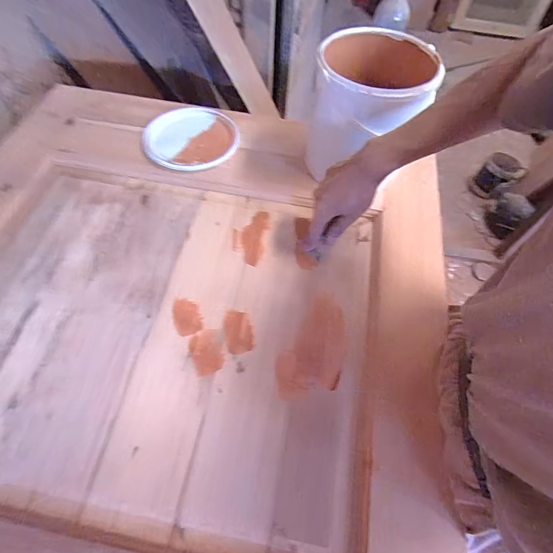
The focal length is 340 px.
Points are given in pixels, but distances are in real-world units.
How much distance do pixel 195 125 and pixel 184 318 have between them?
0.419 meters

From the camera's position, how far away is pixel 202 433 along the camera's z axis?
0.406 m

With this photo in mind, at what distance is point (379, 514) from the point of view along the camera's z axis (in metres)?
0.367

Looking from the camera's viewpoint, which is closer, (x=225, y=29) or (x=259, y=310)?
(x=259, y=310)

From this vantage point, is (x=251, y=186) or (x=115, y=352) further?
(x=251, y=186)

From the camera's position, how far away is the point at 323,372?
44.5cm

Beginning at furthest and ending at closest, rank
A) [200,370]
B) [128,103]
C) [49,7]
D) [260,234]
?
[49,7] > [128,103] > [260,234] > [200,370]

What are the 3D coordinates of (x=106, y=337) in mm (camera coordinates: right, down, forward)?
(-229, 82, 457)

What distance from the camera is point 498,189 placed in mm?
1956

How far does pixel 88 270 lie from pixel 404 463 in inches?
19.69

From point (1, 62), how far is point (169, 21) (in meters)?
0.443

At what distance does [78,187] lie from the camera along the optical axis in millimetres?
603

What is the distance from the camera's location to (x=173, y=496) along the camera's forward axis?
37.4 centimetres

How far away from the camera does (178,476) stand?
15.14 inches

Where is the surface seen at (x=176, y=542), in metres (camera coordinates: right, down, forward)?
(-0.104, 0.276, 0.352)

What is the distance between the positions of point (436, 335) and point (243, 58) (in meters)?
0.916

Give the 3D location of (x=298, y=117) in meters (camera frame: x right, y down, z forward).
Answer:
(0.101, -0.718, 1.529)

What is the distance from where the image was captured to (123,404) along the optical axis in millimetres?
414

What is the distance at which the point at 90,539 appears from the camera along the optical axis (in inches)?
13.74

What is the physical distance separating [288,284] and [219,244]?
134mm

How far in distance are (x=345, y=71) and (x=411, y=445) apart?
2.018 feet

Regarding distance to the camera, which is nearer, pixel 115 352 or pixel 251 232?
pixel 115 352

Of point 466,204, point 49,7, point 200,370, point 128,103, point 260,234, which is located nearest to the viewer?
point 200,370
